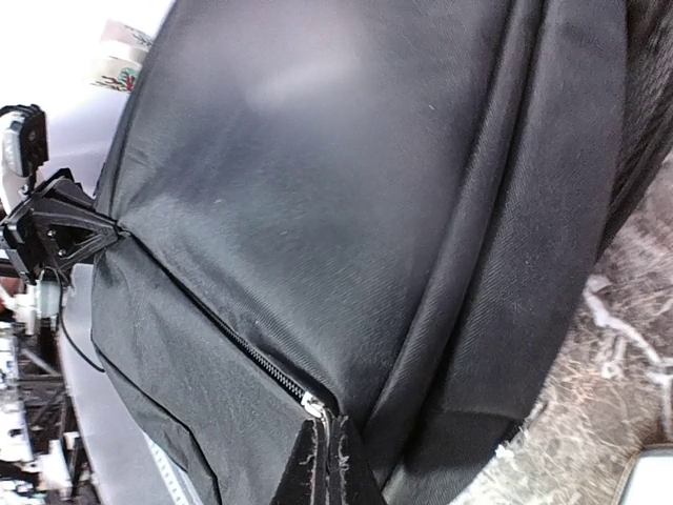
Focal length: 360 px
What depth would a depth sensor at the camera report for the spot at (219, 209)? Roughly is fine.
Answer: 17 centimeters
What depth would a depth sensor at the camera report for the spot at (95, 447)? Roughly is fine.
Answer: 55 centimeters
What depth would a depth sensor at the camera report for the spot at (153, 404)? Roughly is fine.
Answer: 22 centimeters
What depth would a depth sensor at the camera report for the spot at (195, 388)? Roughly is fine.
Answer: 18 centimeters
